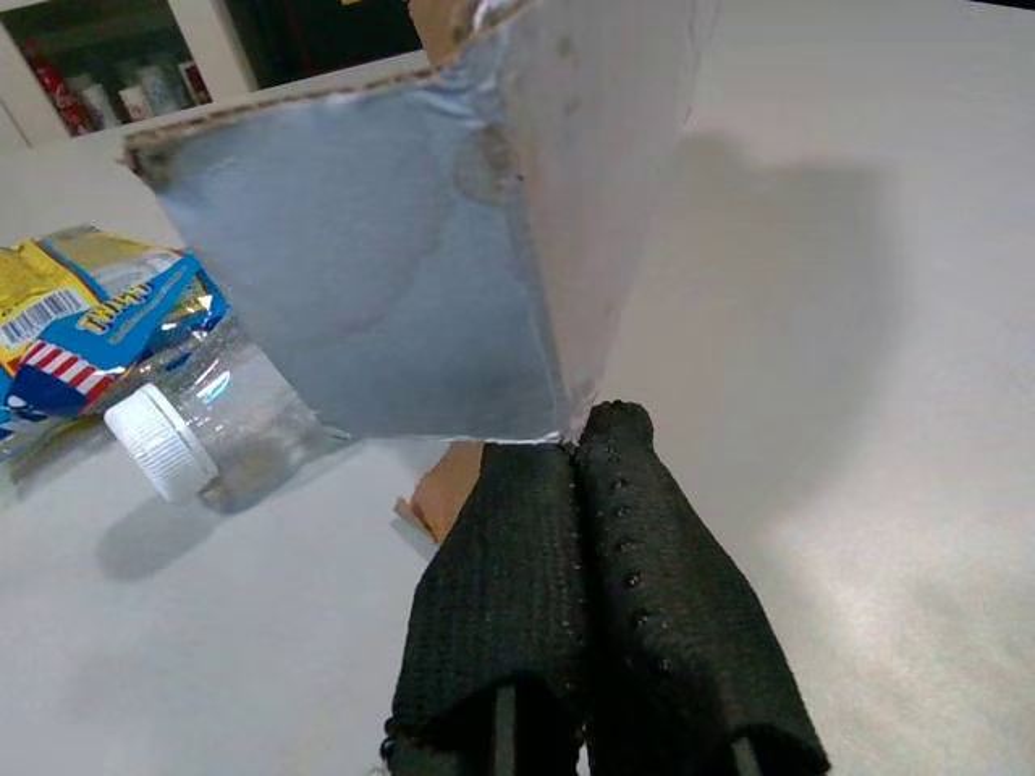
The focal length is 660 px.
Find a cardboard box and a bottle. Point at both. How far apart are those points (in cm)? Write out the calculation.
Cardboard box: pixel (422, 238), depth: about 6.1 cm
Bottle: pixel (223, 432), depth: about 18.5 cm
Gap in the image plane: about 8.0 cm
Depth gap = 18.5 - 6.1 = 12.4 cm
Total distance = sqrt(gap in the image plane^2 + depth gap^2) = sqrt(8.0^2 + 12.4^2) = 14.8 cm
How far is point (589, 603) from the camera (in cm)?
6.4
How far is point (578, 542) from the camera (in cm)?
7.0
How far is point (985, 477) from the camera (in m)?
0.146
